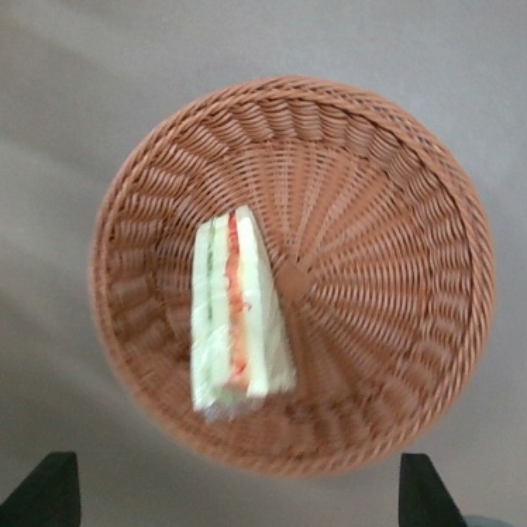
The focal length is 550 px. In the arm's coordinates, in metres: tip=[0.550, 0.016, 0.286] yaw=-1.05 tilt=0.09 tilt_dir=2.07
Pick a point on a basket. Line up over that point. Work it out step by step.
Basket: at (369, 214)
Going straight down, the gripper lands at: (297, 295)
Error right in the image ~ 0.056 m
Error up in the image ~ 0.063 m
Image right, in the arm's axes = (cos(yaw), sin(yaw)) = (cos(-1.05), sin(-1.05)) = (0.498, -0.867)
Image up, in the arm's axes = (-sin(yaw), cos(yaw)) = (0.867, 0.498)
Move = error right * image right + error up * image up = 0.056 * (0.498, -0.867) + 0.063 * (0.867, 0.498) = (0.083, -0.017) m
New position = tip + move = (0.550, 0.016) + (0.083, -0.017) = (0.633, -0.001) m
Distance to move = sqrt(0.083**2 + (-0.017)**2) = 0.085 m
Lined up to begin with (within 0.02 m)? 0.085 >= 0.02, so no
